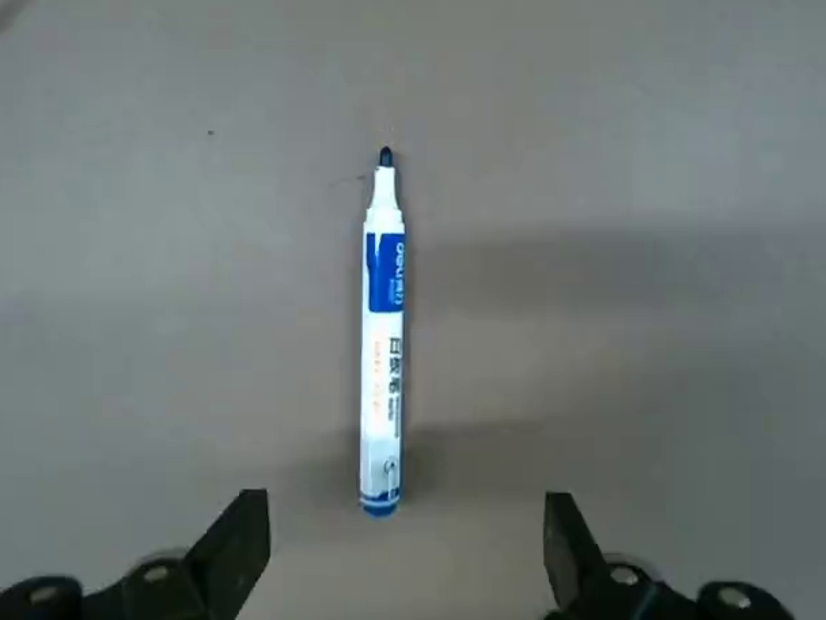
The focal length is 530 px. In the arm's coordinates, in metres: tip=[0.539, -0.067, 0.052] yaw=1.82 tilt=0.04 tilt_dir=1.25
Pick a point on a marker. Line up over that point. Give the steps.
Marker: pixel (382, 356)
Where the gripper would land: (414, 444)
Offset right in the image ~ -0.011 m
Offset up in the image ~ 0.037 m
Image right, in the arm's axes = (cos(yaw), sin(yaw)) = (cos(1.82), sin(1.82)) = (-0.247, 0.969)
Image up, in the arm's axes = (-sin(yaw), cos(yaw)) = (-0.969, -0.247)
Move = offset right * image right + offset up * image up = -0.011 * (-0.247, 0.969) + 0.037 * (-0.969, -0.247) = (-0.033, -0.020) m
Target = tip + move = (0.539, -0.067) + (-0.033, -0.020) = (0.506, -0.087) m
Length of the move = sqrt((-0.033)**2 + (-0.020)**2) = 0.039 m
Lined up before the move (within 0.02 m)? 0.039 >= 0.02, so no
